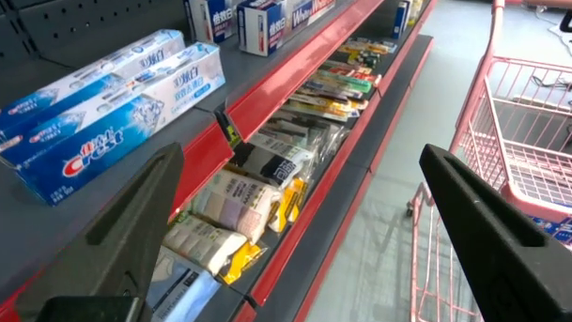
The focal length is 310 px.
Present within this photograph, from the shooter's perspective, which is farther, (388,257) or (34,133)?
(388,257)

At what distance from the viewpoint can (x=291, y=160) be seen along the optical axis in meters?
0.716

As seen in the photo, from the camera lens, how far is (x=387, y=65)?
1.294 m

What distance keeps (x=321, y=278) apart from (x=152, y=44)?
94.5 cm

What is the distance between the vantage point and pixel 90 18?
1.535ft

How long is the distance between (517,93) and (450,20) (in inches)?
50.84

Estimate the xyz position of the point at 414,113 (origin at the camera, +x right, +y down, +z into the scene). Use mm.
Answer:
(790, -292, 1921)

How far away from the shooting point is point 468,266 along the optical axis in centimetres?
10.0

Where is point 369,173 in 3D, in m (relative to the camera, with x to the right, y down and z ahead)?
(0.376, 0.057, 1.403)

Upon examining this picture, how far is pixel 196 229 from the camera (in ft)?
2.149

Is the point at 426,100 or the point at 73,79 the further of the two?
the point at 426,100

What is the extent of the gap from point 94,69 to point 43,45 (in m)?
0.219

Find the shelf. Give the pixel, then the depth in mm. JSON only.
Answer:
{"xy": [261, 99], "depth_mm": 345}

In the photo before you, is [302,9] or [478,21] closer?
[302,9]

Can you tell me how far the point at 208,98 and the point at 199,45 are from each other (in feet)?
0.179

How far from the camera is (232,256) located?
63.2 cm

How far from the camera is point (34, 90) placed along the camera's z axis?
0.363 m

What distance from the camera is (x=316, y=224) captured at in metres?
1.164
